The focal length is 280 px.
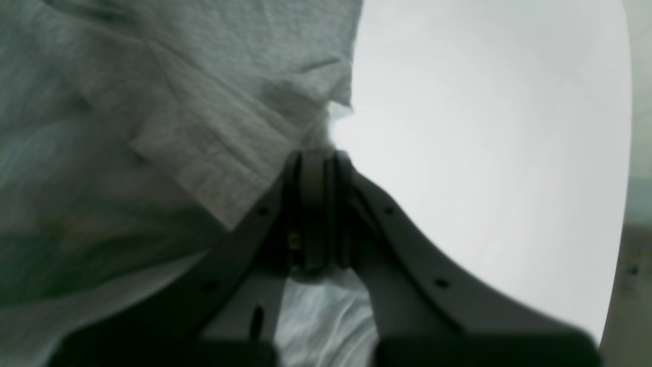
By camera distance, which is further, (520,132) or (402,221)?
(520,132)

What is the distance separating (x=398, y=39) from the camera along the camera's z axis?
0.216 metres

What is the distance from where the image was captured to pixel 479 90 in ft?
0.743

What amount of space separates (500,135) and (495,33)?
0.104 meters

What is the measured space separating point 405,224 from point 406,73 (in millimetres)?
169

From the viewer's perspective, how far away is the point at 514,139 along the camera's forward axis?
0.749ft

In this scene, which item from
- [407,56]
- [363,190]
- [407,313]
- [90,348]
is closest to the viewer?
[90,348]

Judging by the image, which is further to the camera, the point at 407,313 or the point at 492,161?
the point at 492,161

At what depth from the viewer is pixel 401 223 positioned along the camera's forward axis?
0.254 feet

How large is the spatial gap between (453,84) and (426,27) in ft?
0.182

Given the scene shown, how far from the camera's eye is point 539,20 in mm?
272

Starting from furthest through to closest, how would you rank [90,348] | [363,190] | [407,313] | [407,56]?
[407,56] → [363,190] → [407,313] → [90,348]

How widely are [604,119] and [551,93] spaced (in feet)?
0.233

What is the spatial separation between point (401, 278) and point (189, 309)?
0.044 metres

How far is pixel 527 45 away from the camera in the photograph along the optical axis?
10.43 inches

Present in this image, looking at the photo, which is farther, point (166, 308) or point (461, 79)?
point (461, 79)

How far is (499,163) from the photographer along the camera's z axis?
0.726ft

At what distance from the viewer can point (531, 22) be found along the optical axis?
0.881 feet

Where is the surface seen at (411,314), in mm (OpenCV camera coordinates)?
(19, 29, 61)

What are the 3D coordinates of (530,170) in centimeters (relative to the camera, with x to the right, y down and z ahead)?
(16.8, -1.1, 22.9)

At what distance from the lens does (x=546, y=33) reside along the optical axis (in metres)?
0.272

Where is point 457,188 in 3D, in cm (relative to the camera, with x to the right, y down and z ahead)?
(9.8, 0.4, 20.9)

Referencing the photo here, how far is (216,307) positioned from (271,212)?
0.034 metres
